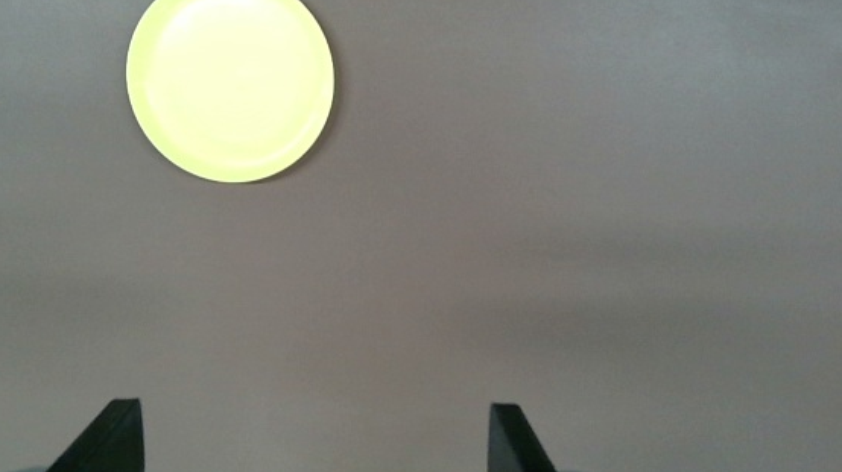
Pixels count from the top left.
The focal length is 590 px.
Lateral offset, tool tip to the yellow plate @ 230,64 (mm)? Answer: Left: 103mm
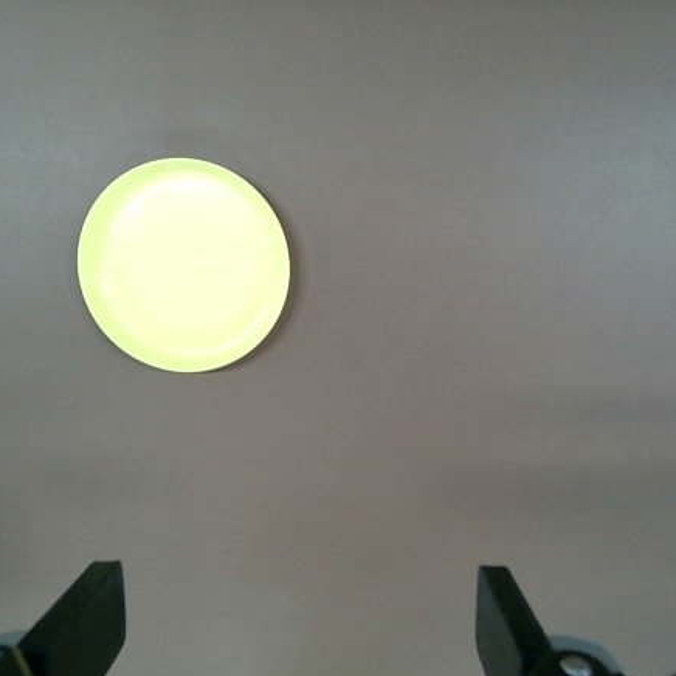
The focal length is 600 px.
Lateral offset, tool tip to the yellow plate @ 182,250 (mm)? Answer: Left: 131mm
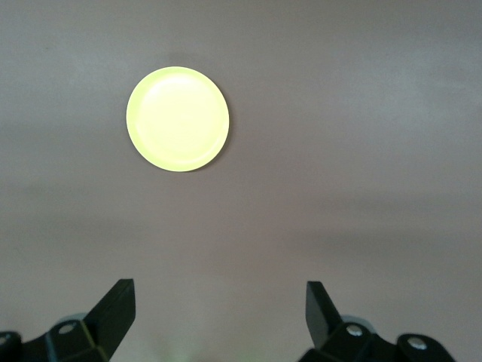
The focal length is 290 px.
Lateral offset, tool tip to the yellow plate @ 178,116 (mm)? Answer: Left: 104mm
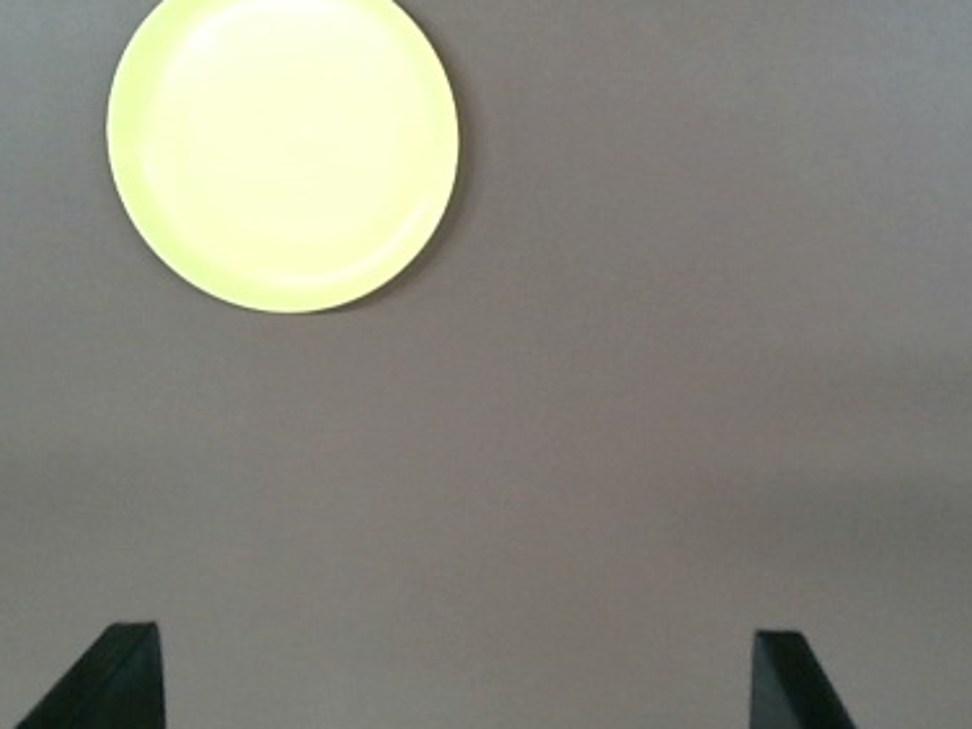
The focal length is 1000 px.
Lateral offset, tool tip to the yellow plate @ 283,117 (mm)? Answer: Left: 120mm
